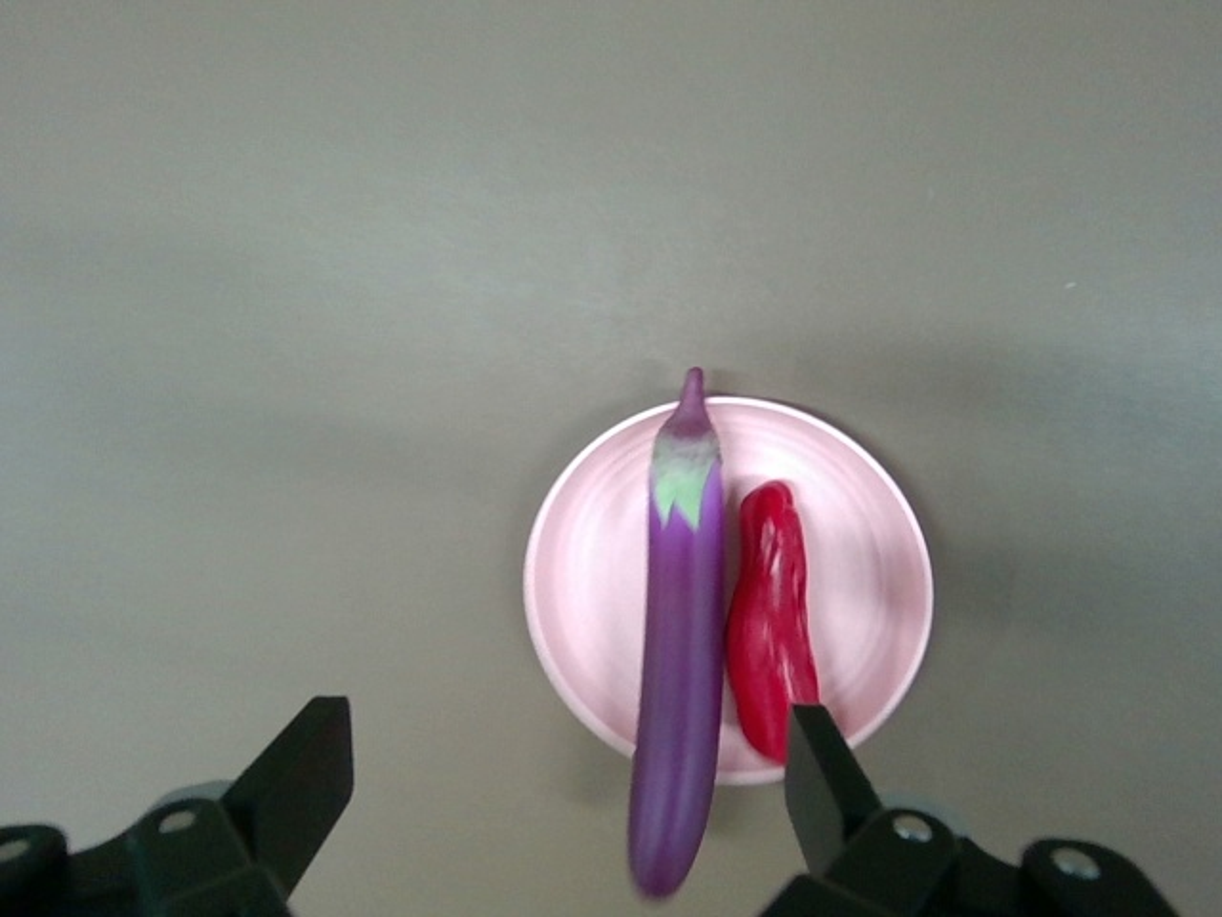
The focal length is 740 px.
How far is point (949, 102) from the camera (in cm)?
33.0
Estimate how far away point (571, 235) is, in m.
0.37
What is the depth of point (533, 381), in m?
0.39
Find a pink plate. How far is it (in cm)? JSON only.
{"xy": [871, 581], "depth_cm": 36.4}
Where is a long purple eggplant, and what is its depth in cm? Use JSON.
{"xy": [684, 602], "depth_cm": 33.5}
